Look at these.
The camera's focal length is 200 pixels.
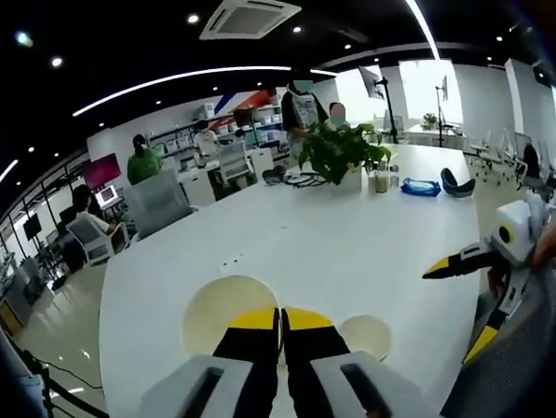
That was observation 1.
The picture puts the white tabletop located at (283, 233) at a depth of 62.4 cm.
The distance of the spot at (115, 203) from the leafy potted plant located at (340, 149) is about 278.6 cm.
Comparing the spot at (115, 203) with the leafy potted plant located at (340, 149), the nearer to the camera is the leafy potted plant located at (340, 149).
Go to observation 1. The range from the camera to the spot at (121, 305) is 41.4 cm.
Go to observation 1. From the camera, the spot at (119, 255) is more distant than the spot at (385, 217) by 18.4 cm.
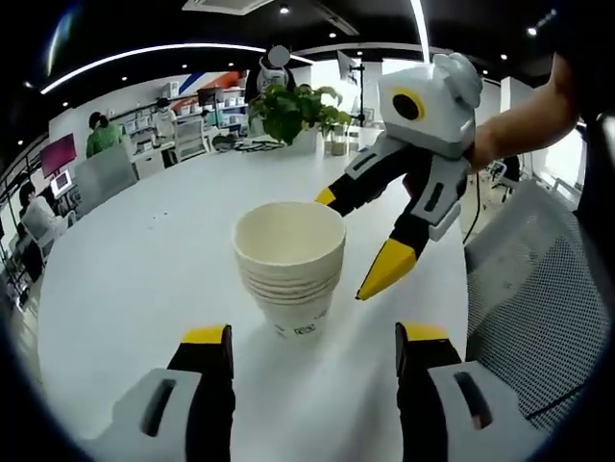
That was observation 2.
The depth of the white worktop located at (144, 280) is 22.6 cm.
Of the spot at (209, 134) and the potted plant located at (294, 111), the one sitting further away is the spot at (209, 134).
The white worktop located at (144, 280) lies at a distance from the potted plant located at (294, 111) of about 64.1 cm.
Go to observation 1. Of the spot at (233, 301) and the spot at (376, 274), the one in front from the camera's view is the spot at (233, 301).
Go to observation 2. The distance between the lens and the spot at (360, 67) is 159.6 cm.
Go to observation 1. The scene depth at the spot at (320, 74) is 527.9 cm.
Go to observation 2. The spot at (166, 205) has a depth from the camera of 43.8 cm.
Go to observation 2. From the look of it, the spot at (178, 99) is 346.3 cm from the camera.
